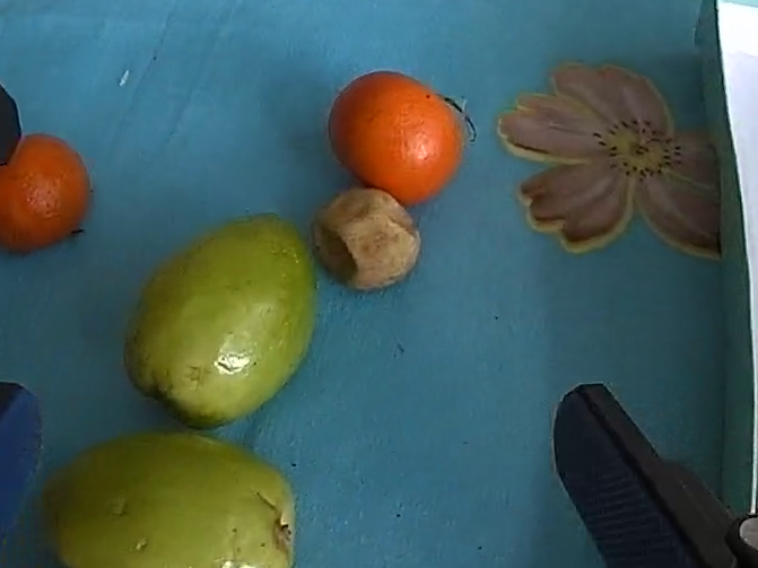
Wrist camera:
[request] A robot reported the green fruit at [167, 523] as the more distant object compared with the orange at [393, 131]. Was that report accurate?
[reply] No.
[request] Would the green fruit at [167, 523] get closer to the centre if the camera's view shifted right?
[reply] No.
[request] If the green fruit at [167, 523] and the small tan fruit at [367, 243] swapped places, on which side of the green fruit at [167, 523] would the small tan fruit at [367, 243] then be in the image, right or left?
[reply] Left.
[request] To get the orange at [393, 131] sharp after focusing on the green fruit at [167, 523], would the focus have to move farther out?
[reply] Yes.
